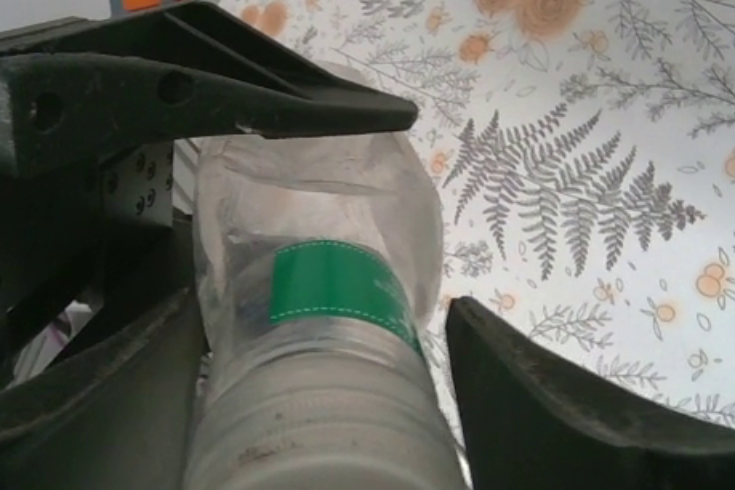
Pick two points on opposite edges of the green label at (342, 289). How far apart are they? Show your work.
Physical size ≈ 2.5 cm
Edges: (274, 275), (409, 304)
Size in the image = √((409 - 274)² + (304 - 275)²) = 138 px
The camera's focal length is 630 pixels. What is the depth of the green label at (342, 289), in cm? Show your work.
Distance = focal length × physical size / size in the image = 630 × 2.5 / 138 = 11.4 cm
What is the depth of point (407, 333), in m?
0.104
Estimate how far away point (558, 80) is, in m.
0.381
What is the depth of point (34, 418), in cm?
7.6
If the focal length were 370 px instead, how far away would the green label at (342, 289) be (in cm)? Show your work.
Distance = focal length × physical size / size in the image = 370 × 2.5 / 138 = 6.7 cm
